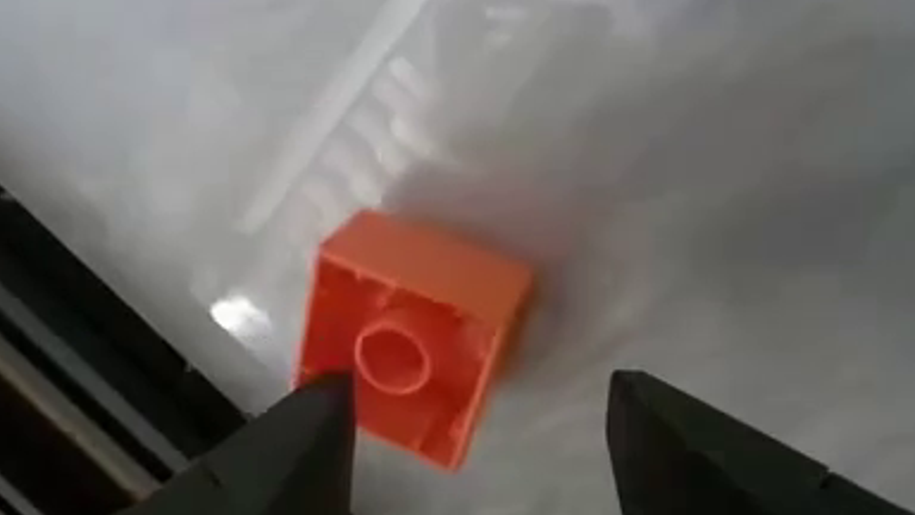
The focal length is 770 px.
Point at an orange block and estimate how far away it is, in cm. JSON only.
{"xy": [415, 306], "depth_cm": 13.0}
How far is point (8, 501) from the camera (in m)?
0.200
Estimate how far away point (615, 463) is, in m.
0.100
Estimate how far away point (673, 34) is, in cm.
11.4
